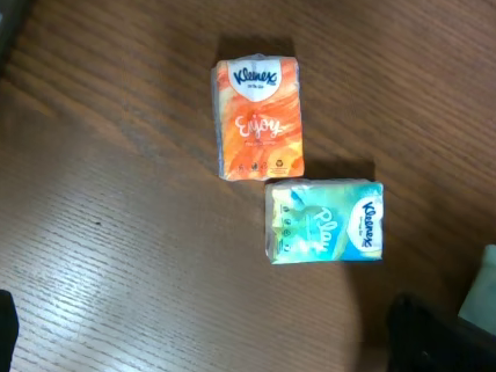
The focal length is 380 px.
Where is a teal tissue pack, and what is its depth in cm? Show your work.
Pixel: (323, 213)
Endpoints: (267, 221), (381, 221)
Span in the image = 381 - 267 = 114 px
True span: about 7.4 cm
Depth = focal length * true span / span in the image = 380 * 7.4 / 114 = 24.7 cm
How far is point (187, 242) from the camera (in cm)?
26.5
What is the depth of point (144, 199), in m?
0.259
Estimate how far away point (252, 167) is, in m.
0.233
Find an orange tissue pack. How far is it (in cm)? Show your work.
Pixel: (254, 80)
Endpoints: (254, 56), (261, 180)
Span in the image = sqrt((261 - 254)^2 + (180 - 56)^2) = 124 px
True span: about 7.6 cm
Depth = focal length * true span / span in the image = 380 * 7.6 / 124 = 23.3 cm
